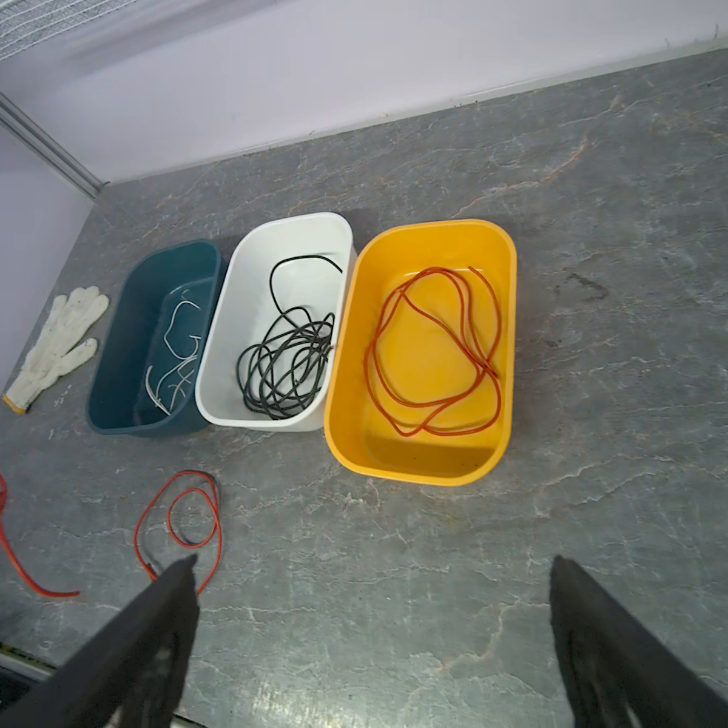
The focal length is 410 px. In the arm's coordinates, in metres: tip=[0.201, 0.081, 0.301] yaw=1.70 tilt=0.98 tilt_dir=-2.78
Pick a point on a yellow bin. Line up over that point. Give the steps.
Yellow bin: pixel (428, 367)
Spot straight below the gripper: (484, 575)
Offset right in the image ≈ -0.033 m
Offset up in the image ≈ 0.181 m
Image right, in the arm's axes = (cos(yaw), sin(yaw)) = (cos(1.70), sin(1.70)) = (-0.129, 0.992)
Image up, in the arm's axes = (-sin(yaw), cos(yaw)) = (-0.992, -0.129)
Move = offset right × image right + offset up × image up = -0.033 × (-0.129, 0.992) + 0.181 × (-0.992, -0.129) = (-0.175, -0.056) m
Goal = tip + move = (0.201, 0.081) + (-0.175, -0.056) = (0.026, 0.025) m
Length of the move = √((-0.175)² + (-0.056)²) = 0.184 m
Lined up already (within 0.02 m)? 0.184 ≥ 0.02, so no
